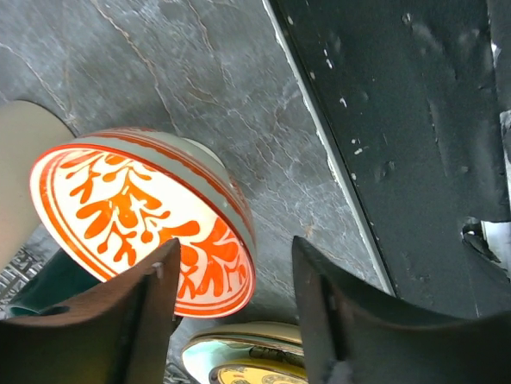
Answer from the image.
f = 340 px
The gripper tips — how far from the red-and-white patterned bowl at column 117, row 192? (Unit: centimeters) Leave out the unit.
8.5
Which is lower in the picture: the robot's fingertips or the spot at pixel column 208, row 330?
The spot at pixel column 208, row 330.
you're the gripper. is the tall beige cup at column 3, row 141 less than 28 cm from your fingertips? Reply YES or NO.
YES.
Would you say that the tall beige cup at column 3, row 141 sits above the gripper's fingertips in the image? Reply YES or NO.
YES.
